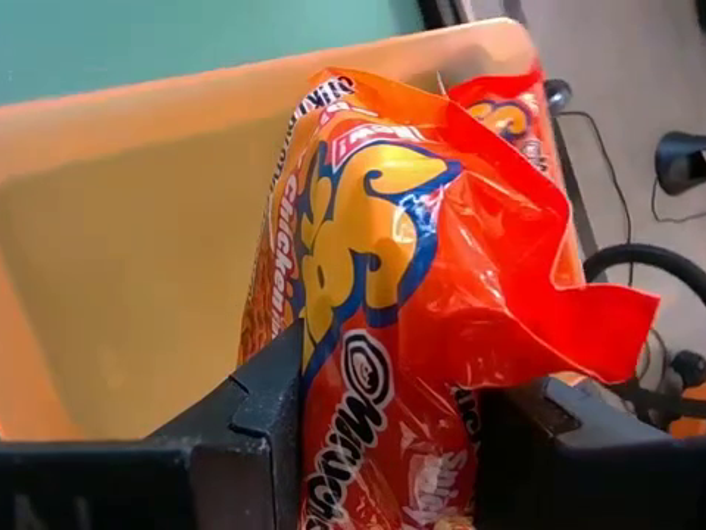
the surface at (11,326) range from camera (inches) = 7.0
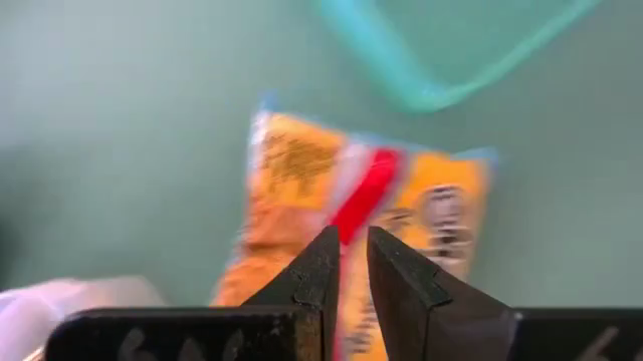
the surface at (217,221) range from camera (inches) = 7.6
